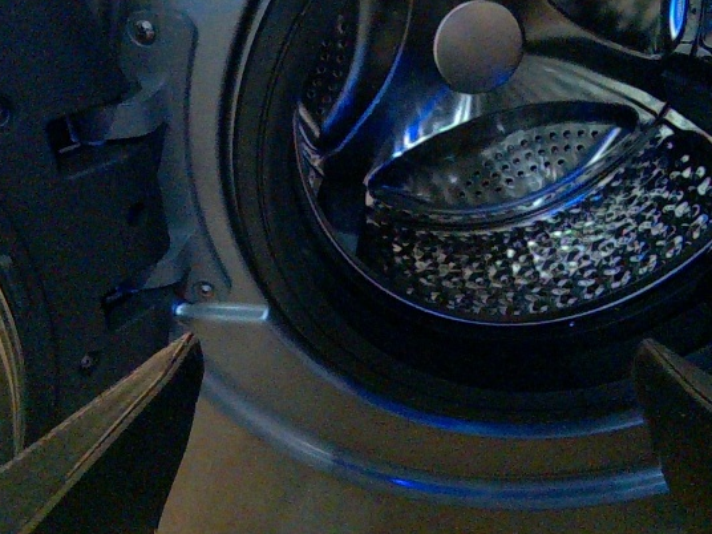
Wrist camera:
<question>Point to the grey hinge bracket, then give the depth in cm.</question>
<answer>[162, 128], 25.3 centimeters</answer>
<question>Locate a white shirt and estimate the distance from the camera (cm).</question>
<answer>This image doesn't seem to have a white shirt in it.</answer>
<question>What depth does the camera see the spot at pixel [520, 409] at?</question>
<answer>I'd estimate 37.2 centimeters.</answer>
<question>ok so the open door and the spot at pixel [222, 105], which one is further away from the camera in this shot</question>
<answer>The spot at pixel [222, 105] is farther.</answer>
